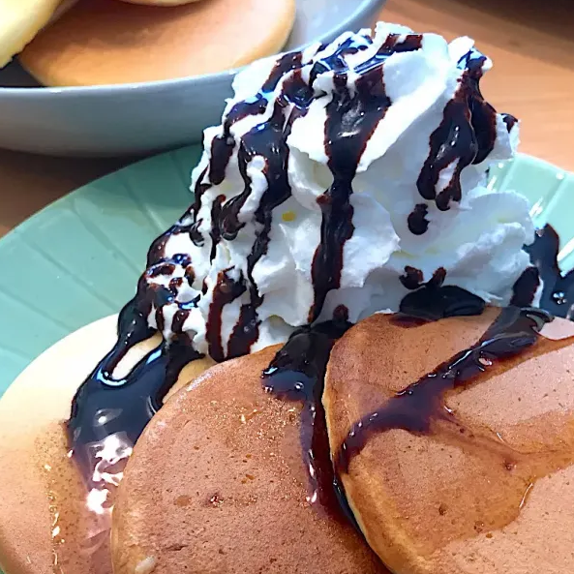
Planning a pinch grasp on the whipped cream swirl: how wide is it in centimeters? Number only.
7.3
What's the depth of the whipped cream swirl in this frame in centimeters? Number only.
32.7
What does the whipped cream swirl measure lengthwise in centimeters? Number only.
10.6
